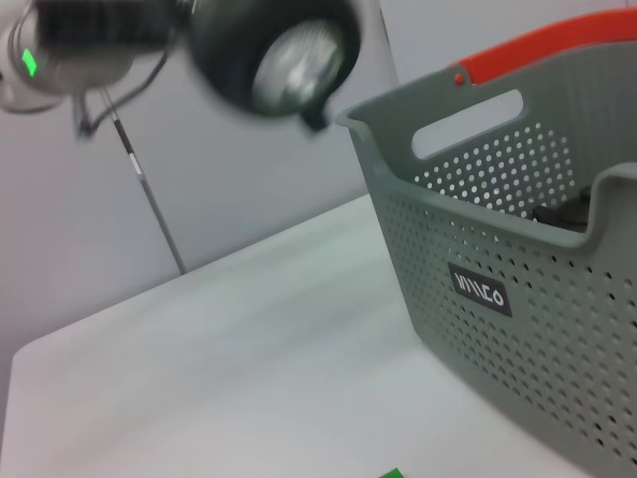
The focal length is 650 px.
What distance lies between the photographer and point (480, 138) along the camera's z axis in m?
0.55

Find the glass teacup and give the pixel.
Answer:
(293, 68)

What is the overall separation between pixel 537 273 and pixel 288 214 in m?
0.63

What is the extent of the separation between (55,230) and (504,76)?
572 millimetres

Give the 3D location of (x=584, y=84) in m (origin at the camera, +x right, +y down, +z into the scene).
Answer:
(0.225, -0.131, 0.553)

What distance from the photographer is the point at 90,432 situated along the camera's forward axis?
577mm

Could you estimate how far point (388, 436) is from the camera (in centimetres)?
44.4

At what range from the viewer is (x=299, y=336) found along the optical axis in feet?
2.00

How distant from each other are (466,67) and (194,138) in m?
0.42

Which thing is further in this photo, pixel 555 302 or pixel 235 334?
pixel 235 334

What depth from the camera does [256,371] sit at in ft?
1.89

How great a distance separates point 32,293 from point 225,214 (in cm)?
26.2

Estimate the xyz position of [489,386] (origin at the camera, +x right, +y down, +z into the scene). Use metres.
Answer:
(0.111, 0.095, 0.422)

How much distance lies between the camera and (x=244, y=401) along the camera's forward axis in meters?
0.54

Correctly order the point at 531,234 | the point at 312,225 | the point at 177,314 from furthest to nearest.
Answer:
the point at 312,225 → the point at 177,314 → the point at 531,234

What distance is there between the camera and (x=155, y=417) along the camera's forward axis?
0.56 m

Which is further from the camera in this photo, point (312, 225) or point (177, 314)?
point (312, 225)

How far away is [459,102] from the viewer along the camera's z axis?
1.776 feet
